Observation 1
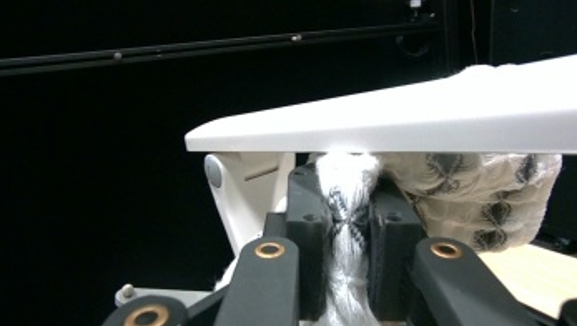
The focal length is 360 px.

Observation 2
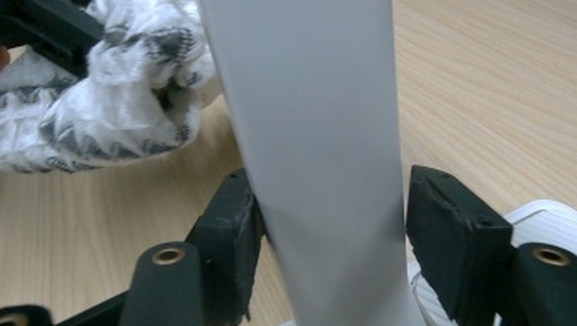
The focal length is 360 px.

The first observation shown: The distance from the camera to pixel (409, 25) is 1.5 metres.
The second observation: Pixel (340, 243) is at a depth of 0.1 metres.
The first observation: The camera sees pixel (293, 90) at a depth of 1.3 metres.
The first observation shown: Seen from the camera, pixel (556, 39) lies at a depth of 1.4 metres.
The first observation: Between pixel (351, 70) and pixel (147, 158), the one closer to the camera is pixel (147, 158).
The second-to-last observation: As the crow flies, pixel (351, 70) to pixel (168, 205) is 0.9 metres.
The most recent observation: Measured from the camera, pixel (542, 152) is 0.2 metres away.
